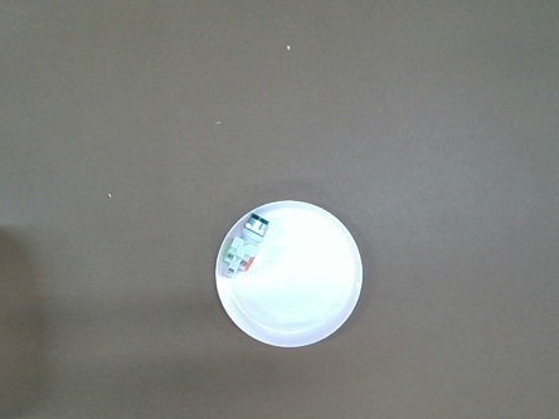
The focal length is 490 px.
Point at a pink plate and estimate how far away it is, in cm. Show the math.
Position in the image: (307, 303)
Edge pixels: (237, 222), (341, 326)
Span in pixels = sqrt((341 - 237)^2 + (326 - 222)^2) = 147 px
Actual span ≈ 18.5 cm
Depth = focal length * actual span / span in pixels = 490 * 18.5 / 147 = 61.7 cm
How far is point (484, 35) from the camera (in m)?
0.61
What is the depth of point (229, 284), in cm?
62.2
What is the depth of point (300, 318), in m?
0.63
